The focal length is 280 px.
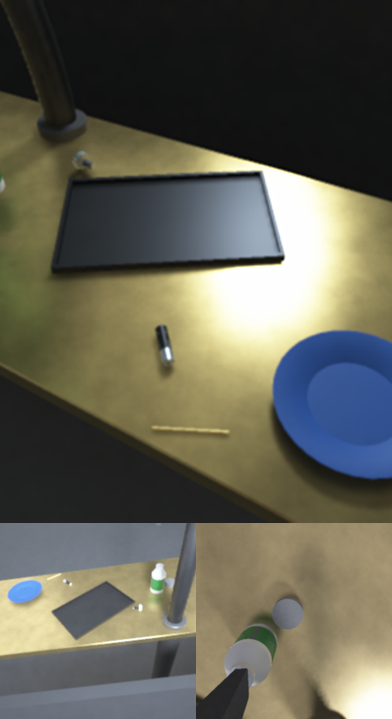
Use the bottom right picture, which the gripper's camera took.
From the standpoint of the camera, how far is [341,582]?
0.407m

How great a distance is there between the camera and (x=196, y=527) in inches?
15.59

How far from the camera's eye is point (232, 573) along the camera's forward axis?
41.1cm

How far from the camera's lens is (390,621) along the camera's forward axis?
0.419 metres

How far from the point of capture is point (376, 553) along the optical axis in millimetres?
394

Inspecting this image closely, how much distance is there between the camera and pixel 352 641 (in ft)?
1.410

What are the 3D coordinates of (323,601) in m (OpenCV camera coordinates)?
(0.045, -0.030, 0.416)

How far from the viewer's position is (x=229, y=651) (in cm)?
34.4

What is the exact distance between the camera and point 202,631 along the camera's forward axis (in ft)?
1.429

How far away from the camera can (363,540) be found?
39.0 cm
